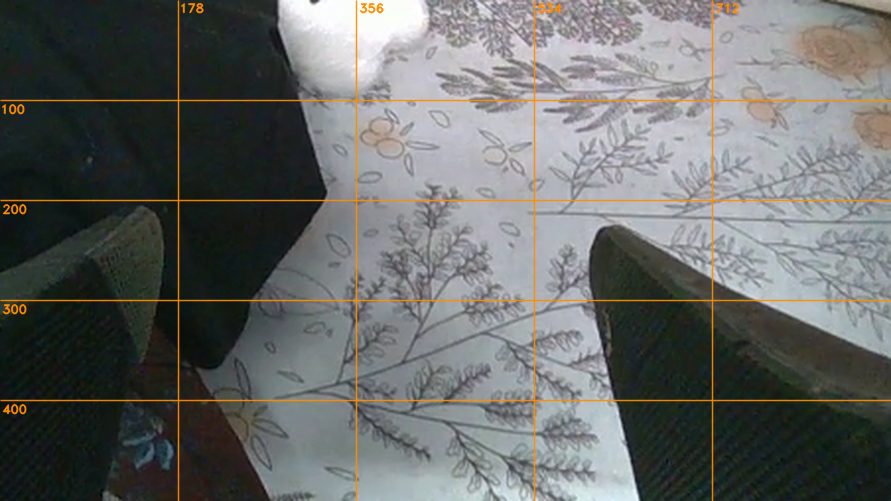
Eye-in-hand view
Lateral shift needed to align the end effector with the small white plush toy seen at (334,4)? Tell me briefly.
Close to 1.6cm left.

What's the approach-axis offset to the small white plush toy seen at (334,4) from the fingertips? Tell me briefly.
10.9cm forward.

